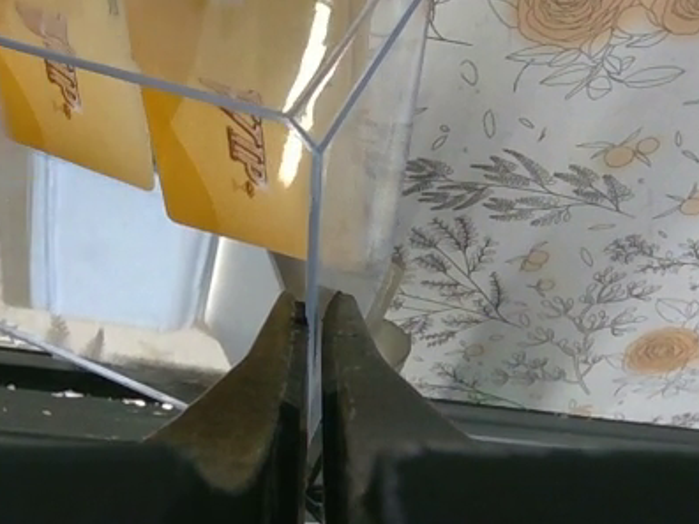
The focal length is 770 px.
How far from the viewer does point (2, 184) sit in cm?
28.3

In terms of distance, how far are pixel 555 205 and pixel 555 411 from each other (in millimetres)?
162

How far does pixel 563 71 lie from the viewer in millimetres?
265

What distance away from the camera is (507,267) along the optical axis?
1.116 feet

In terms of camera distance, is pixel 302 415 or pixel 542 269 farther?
pixel 542 269

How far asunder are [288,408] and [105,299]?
251mm

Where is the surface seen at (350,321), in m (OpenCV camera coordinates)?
(0.000, 0.010, 0.127)

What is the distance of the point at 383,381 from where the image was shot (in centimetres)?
10.0

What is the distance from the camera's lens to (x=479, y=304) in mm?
359

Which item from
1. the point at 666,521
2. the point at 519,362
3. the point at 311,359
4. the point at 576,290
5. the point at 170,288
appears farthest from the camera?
the point at 519,362

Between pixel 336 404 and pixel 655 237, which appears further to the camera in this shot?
pixel 655 237

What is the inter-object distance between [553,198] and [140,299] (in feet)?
0.583

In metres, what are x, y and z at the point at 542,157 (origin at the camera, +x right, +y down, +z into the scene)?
(0.074, -0.040, 0.294)

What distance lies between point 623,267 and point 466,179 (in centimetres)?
9.5

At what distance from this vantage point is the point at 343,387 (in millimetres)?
98

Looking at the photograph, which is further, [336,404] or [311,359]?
[311,359]

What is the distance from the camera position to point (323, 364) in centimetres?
10.9

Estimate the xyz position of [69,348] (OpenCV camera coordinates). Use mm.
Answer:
(-135, 41, 365)

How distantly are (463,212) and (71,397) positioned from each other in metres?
0.226

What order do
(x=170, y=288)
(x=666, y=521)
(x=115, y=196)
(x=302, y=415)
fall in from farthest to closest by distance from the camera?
(x=170, y=288)
(x=115, y=196)
(x=302, y=415)
(x=666, y=521)

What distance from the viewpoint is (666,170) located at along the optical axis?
0.303 metres

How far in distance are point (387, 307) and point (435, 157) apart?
3.43 inches

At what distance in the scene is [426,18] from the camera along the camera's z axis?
0.799ft
